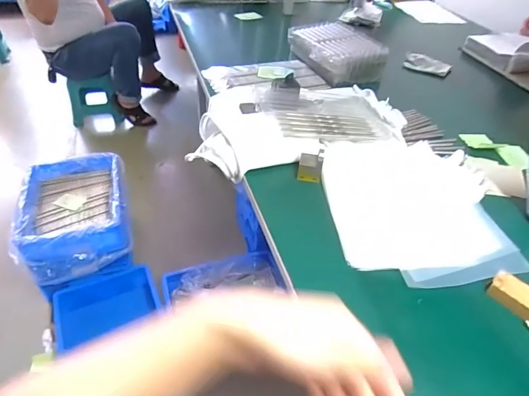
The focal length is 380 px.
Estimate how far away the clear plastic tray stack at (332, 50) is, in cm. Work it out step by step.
Edges: (288, 29), (381, 76)
Actual span: about 29.5 cm
Span in pixels = sqrt((381 - 288)^2 + (76 - 29)^2) = 104 px
Distance = focal length * actual span / span in pixels = 380 * 29.5 / 104 = 107.8 cm
